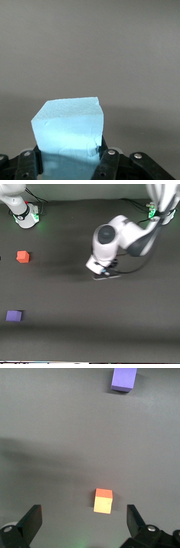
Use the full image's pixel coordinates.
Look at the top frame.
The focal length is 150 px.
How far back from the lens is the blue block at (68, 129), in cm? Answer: Approximately 11.6 centimetres.
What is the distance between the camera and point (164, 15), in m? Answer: Approximately 0.346 metres.
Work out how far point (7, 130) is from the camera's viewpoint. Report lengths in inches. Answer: Approximately 14.5 inches.
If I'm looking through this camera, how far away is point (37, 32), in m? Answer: Approximately 0.335 metres.
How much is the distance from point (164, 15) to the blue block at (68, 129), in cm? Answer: Approximately 36.1 centimetres.
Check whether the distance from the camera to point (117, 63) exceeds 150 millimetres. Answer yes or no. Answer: Yes.
